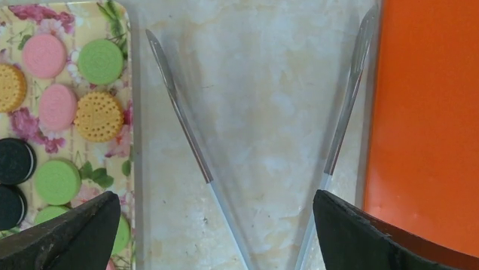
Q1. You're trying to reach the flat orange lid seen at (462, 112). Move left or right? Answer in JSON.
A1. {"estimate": "right"}

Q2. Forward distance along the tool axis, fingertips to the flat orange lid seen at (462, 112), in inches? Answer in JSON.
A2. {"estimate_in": 5.2}

